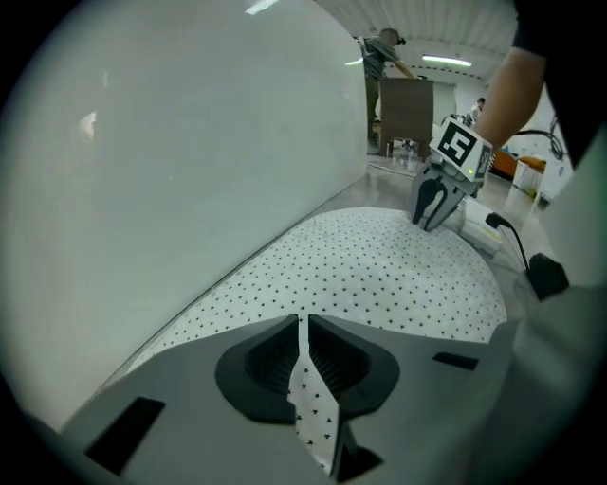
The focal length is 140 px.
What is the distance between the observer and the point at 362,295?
6.18 inches

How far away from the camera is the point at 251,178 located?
19.2 cm

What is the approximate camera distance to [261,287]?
18.5 cm

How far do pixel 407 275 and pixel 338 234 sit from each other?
13.0 cm

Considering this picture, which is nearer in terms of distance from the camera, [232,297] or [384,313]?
[384,313]

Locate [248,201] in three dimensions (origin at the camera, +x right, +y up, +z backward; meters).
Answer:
(-0.081, 0.063, -0.199)

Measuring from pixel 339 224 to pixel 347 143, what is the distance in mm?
305

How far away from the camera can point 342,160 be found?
391mm

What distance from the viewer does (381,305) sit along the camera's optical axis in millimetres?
143

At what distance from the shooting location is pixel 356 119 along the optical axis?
1.270 ft

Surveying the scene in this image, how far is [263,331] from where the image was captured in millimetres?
75

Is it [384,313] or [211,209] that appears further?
[211,209]

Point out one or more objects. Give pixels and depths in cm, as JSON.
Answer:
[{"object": "dotted mat", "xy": [379, 276], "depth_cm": 17.2}]

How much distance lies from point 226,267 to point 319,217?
21.0 cm

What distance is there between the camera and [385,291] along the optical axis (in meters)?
0.155

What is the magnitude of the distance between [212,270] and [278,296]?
0.103 m

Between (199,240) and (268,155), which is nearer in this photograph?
(199,240)

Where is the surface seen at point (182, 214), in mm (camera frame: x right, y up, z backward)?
(-136, 33, -133)
